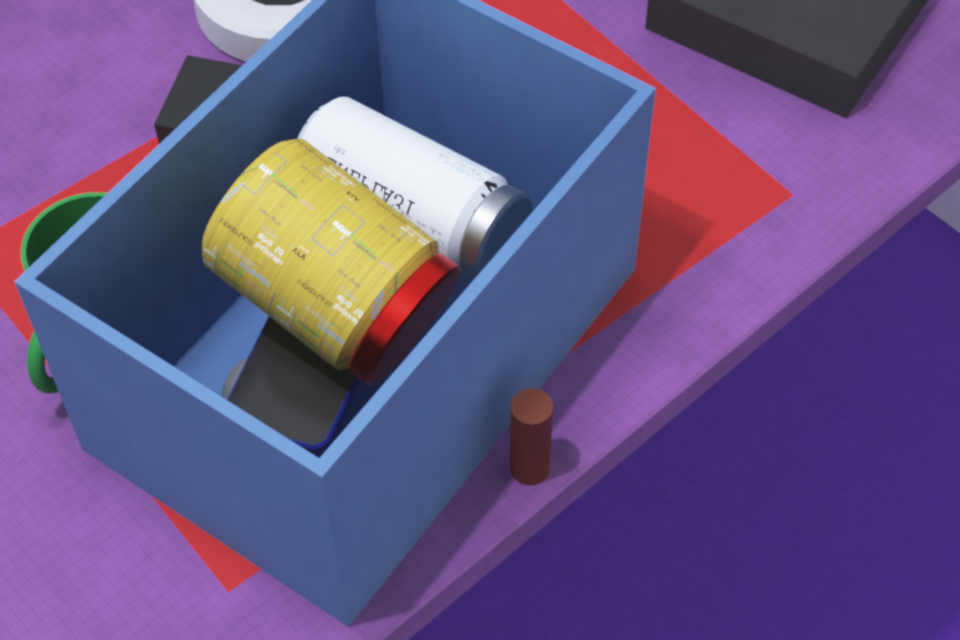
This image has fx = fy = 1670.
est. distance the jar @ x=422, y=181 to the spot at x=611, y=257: 14 centimetres.
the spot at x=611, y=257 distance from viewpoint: 101 centimetres.
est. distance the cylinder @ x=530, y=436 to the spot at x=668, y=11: 38 centimetres.
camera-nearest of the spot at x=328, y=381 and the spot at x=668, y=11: The spot at x=328, y=381.
